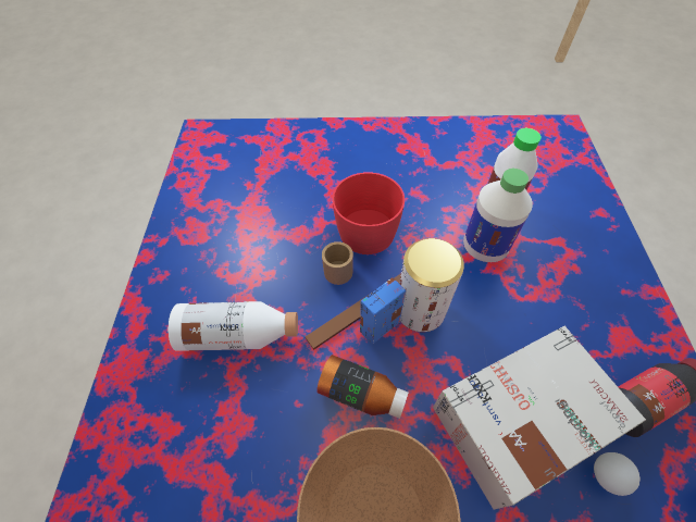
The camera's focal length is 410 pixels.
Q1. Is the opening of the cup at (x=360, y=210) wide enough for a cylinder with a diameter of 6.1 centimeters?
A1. Yes

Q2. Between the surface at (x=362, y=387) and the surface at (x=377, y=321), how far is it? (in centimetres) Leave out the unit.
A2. 7.7

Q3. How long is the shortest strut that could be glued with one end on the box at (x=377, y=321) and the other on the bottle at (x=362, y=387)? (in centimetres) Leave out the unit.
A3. 4.0

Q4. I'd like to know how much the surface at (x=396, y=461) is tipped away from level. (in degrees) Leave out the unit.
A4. 52

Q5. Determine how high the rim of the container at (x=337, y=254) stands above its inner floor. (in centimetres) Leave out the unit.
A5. 4.0

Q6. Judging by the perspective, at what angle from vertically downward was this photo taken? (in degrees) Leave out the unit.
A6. 34

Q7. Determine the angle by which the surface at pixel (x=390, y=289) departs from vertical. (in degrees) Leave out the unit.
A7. 90

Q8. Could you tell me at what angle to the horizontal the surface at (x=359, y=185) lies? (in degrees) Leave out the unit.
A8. 86

